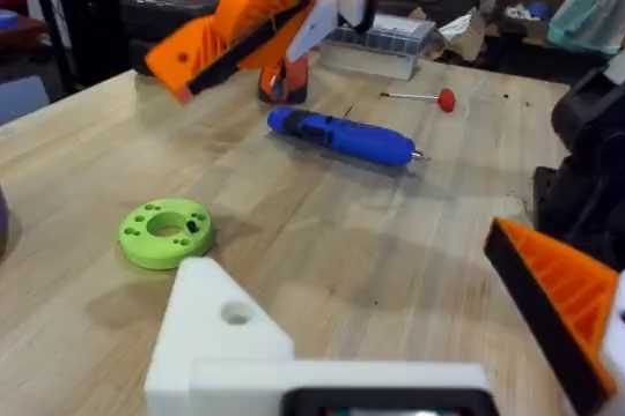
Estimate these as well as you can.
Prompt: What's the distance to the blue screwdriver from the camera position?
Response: 0.532 m

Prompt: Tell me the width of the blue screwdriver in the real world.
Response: 0.043 m

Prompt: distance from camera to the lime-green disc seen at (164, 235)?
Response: 0.421 m

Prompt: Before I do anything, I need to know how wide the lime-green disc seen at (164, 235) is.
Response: 0.088 m

